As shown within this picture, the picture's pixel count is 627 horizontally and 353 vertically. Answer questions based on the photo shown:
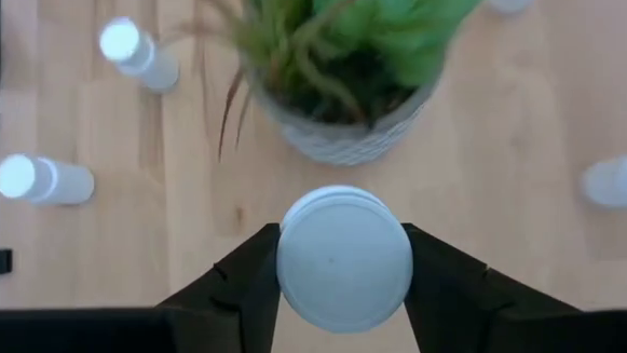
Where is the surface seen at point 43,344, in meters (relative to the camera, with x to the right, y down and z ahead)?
(-0.028, 0.017, 0.035)

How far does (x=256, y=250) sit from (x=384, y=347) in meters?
0.27

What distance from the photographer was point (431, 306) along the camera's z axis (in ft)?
0.26

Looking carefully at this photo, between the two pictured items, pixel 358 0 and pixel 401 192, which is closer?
pixel 358 0

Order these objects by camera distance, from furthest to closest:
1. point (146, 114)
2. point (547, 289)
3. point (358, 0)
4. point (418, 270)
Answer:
point (146, 114) > point (547, 289) > point (358, 0) > point (418, 270)

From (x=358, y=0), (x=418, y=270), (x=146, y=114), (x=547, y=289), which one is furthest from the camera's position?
(x=146, y=114)

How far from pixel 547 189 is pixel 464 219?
0.258ft

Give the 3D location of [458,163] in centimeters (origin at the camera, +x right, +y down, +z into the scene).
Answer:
(13.3, -1.2, 32.7)

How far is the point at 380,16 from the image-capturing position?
184 millimetres

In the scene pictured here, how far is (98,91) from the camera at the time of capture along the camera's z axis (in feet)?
1.18

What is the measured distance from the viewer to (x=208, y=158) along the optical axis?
0.34 metres

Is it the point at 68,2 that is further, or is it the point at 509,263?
the point at 68,2

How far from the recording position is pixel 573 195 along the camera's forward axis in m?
0.32

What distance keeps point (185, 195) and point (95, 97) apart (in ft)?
0.48

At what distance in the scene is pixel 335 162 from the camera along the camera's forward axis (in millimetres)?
309

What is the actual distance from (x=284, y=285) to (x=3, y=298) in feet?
1.33

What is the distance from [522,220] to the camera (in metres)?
0.32

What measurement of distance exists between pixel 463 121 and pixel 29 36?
0.47 metres

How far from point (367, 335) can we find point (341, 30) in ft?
0.84

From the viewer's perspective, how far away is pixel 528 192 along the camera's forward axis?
1.049 feet

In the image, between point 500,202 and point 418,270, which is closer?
point 418,270

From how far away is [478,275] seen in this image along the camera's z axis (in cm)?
7.1

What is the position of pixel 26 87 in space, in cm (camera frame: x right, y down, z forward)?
(-31.2, -9.6, 36.8)
